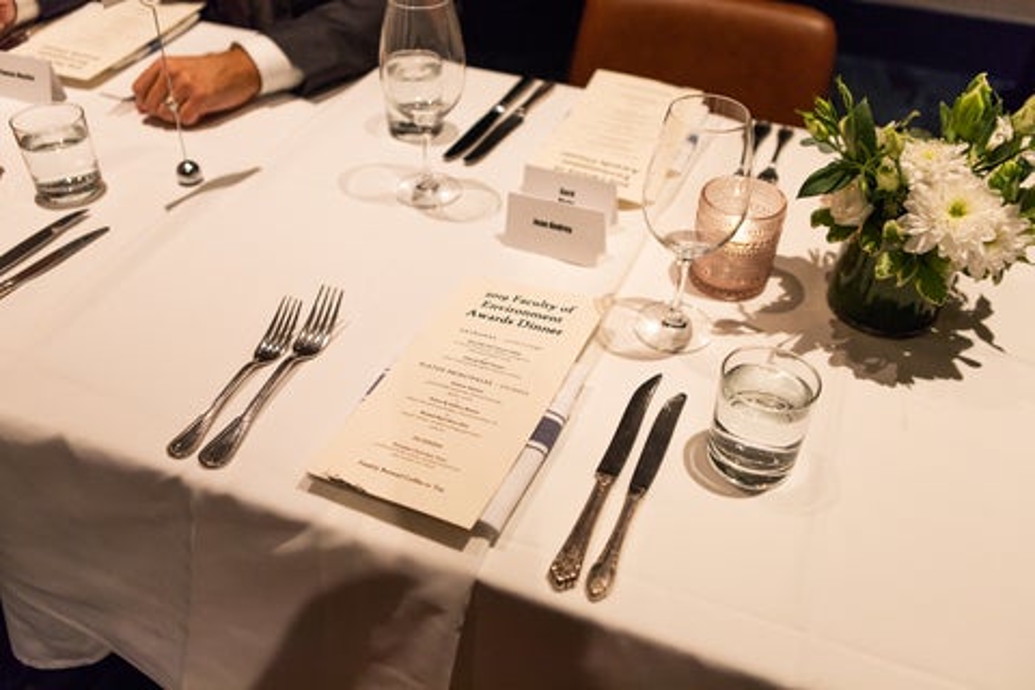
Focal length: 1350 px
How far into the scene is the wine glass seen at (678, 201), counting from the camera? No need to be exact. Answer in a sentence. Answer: The camera is 99 cm from the wine glass seen at (678, 201).
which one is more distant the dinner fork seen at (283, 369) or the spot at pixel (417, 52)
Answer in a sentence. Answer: The spot at pixel (417, 52) is deeper.
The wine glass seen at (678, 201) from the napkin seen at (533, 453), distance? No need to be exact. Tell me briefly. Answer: Just about 22 cm.
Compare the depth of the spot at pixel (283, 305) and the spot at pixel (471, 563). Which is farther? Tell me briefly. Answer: Looks like the spot at pixel (283, 305).
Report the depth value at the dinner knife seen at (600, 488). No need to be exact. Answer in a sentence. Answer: It's roughly 93 cm from the lens.
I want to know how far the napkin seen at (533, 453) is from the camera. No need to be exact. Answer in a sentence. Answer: That's 94 cm.
